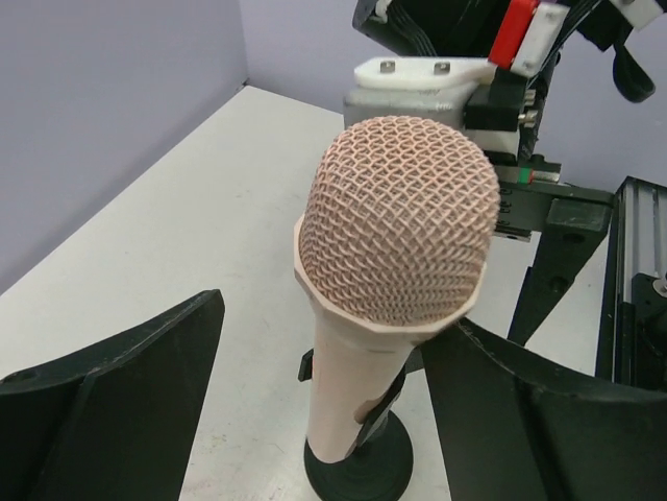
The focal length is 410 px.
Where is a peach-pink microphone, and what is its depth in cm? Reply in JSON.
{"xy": [397, 223], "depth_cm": 8.3}
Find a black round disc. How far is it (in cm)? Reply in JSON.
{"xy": [376, 474], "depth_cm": 39.6}
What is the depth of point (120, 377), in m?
0.082
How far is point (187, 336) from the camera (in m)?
0.117
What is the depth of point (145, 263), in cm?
55.4
